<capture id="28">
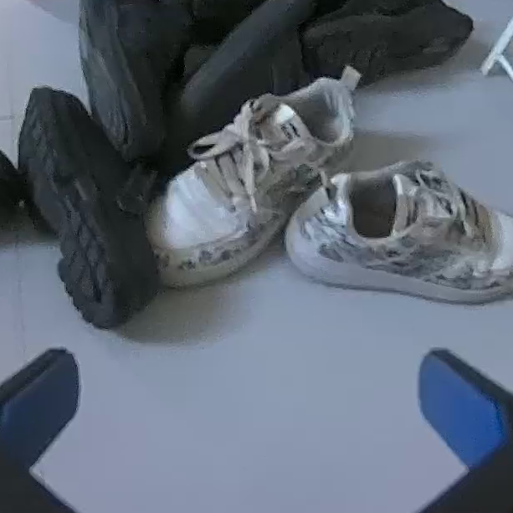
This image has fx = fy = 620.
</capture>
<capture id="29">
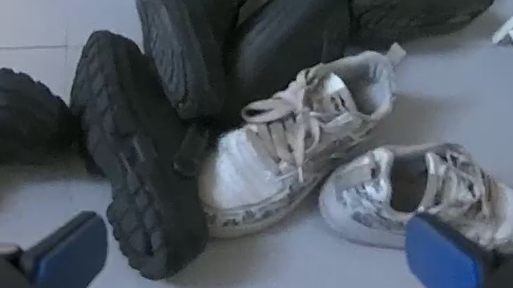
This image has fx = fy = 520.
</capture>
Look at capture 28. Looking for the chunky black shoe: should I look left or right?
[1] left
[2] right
[1] left

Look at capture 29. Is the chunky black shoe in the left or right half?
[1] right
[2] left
[2] left

